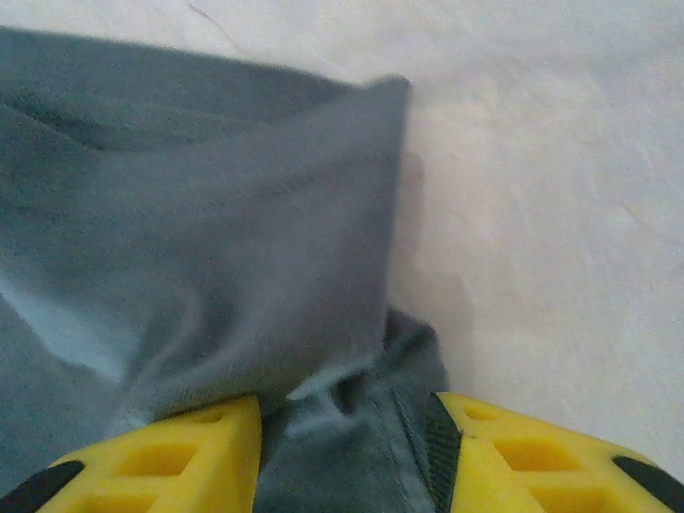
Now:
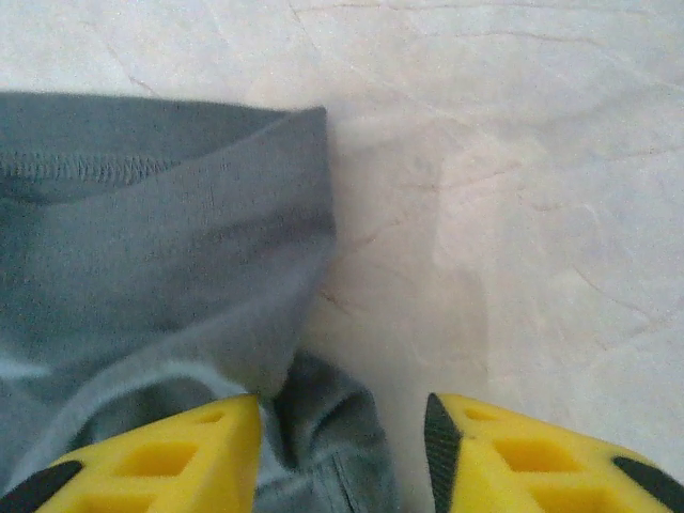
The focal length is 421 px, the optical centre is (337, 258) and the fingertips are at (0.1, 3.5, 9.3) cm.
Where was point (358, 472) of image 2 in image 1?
[415, 400]
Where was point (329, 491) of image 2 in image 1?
[385, 422]
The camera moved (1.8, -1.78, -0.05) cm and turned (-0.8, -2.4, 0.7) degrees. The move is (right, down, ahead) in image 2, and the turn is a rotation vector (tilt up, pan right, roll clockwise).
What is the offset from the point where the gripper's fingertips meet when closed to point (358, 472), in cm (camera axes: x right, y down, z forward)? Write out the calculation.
In image 1: (415, 400)
Lens distortion: small
Without the rotation = (415, 400) rotated by (0.8, 2.4, -0.7) degrees = (435, 394)
Disparity in y = 394 - 472 = -78 px
Pixels from centre = 394 - 258 = 136 px
Depth = (focal length * move down - pixels from centre * move ahead) / disparity = (421 * (-1.78) - 136 * (-0.05)) / (-78) = (-749.38 - (-6.8)) / (-78) = -742.58 / (-78) = 9.5 cm
Right of the camera = (x - centre x) * depth / focal length = (358 - 337) * 9.5 / 421 = 0.5 cm
Down from the camera = (y - centre y) * depth / focal length = (472 - 258) * 9.5 / 421 = 4.8 cm
Offset = (right, down, depth) - fingertips = (0.5, 4.8, 9.5) - (0.1, 3.5, 9.3) = (0.4, 1.3, 0.2) cm
Between the fingers? maybe
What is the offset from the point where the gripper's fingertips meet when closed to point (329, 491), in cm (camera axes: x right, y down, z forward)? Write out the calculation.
In image 1: (385, 422)
Lens distortion: small
Without the rotation = (385, 422) rotated by (0.8, 2.4, -0.7) degrees = (405, 415)
Disparity in x = 405 - 329 = 76 px
Pixels from centre = 405 - 337 = 68 px
Depth = (focal length * move right - pixels from centre * move ahead) / disparity = (421 * 1.8 - 68 * (-0.05)) / 76 = (757.8 - (-3.4)) / 76 = 761.2 / 76 = 10.0 cm
Right of the camera = (x - centre x) * depth / focal length = (329 - 337) * 10.0 / 421 = -0.2 cm
Down from the camera = (y - centre y) * depth / focal length = (491 - 258) * 10.0 / 421 = 5.5 cm
Offset = (right, down, depth) - fingertips = (-0.2, 5.5, 10.0) - (0.1, 3.5, 9.3) = (-0.3, 2.0, 0.7) cm
Between the fingers? no
